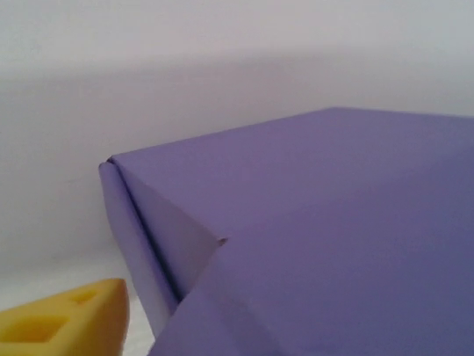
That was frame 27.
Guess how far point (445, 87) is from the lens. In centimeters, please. About 30.7 cm
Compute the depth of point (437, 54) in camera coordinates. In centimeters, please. About 31.2 cm
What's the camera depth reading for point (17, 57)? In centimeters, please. About 16.4 cm
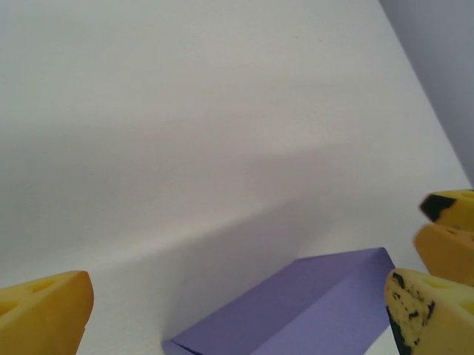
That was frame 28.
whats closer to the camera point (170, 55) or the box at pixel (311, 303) The box at pixel (311, 303)
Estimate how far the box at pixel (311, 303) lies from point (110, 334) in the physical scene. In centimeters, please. About 13.8 cm
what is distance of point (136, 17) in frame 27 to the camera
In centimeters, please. About 19.5 cm
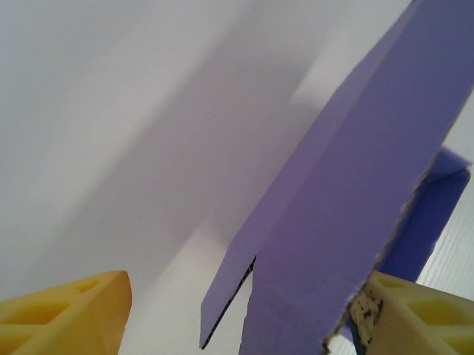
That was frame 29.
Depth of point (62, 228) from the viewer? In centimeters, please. About 22.5 cm
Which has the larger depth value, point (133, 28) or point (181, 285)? Point (133, 28)
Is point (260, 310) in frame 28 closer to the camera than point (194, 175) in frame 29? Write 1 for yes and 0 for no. 1
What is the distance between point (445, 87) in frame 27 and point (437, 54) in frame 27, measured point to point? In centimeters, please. About 3.1 cm
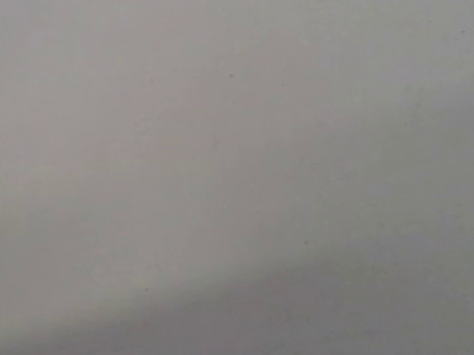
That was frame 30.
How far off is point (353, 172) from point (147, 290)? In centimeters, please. About 7.7 cm
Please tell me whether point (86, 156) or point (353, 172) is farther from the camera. Point (86, 156)
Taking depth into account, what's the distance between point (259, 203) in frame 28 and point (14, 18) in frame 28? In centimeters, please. About 26.6 cm
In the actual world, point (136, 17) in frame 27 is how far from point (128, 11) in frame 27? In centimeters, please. About 0.5 cm
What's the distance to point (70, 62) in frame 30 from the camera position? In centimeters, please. About 26.3 cm
